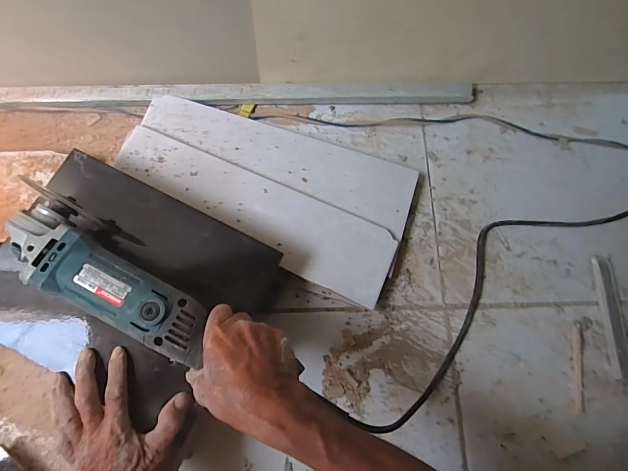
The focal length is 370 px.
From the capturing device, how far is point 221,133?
1.705 ft

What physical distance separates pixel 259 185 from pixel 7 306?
0.325 metres

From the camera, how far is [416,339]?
495 millimetres

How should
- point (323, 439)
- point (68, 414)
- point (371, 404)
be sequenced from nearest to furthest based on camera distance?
point (323, 439) → point (68, 414) → point (371, 404)

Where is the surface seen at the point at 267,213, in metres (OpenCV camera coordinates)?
(-0.062, -0.030, 0.488)

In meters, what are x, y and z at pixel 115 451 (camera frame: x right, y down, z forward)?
(-0.186, 0.201, 0.339)

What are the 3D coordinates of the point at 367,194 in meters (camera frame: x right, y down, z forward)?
(0.073, -0.057, 0.509)

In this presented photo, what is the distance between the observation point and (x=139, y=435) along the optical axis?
1.164 feet

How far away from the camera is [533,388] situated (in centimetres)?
49.3

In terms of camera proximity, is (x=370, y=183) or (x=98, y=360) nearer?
(x=98, y=360)

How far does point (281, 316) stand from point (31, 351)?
283 millimetres

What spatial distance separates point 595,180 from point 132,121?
2.317 feet

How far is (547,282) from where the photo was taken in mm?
520

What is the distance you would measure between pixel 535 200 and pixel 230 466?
54.5 centimetres

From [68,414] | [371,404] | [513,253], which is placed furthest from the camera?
[513,253]

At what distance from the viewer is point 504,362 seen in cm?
49.6

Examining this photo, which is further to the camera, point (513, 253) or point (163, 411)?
point (513, 253)

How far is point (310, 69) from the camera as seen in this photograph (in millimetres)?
534

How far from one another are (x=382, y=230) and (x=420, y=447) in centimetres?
27.2

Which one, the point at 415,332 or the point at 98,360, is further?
the point at 415,332

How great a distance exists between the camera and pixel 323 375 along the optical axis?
475 millimetres

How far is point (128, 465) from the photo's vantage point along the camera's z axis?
33.7cm

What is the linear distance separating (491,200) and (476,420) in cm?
29.6
